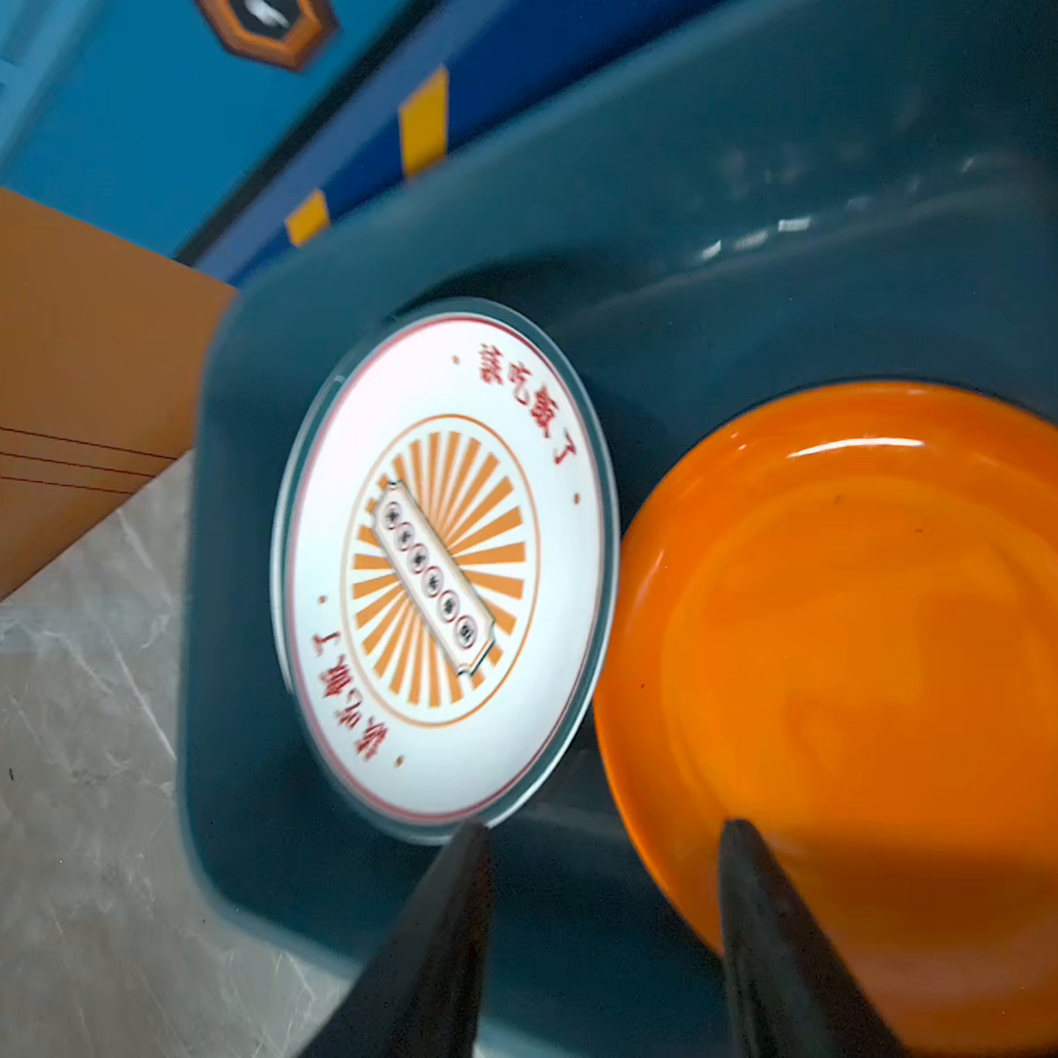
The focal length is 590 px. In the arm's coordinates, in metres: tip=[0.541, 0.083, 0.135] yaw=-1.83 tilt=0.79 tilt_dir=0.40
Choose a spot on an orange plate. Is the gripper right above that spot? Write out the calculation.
Orange plate: at (925, 666)
Where the gripper would land: (766, 734)
Offset right in the image ~ 0.043 m
Offset up in the image ~ 0.022 m
Image right, in the arm's axes = (cos(yaw), sin(yaw)) = (cos(-1.83), sin(-1.83)) = (-0.256, -0.967)
Image up, in the arm's axes = (-sin(yaw), cos(yaw)) = (0.967, -0.256)
Move = offset right * image right + offset up * image up = 0.043 * (-0.256, -0.967) + 0.022 * (0.967, -0.256) = (0.010, -0.047) m
Target = tip + move = (0.541, 0.083) + (0.010, -0.047) = (0.551, 0.036) m
Length of the move = sqrt(0.010**2 + (-0.047)**2) = 0.048 m
Lined up (within 0.02 m)? 0.048 >= 0.02, so no
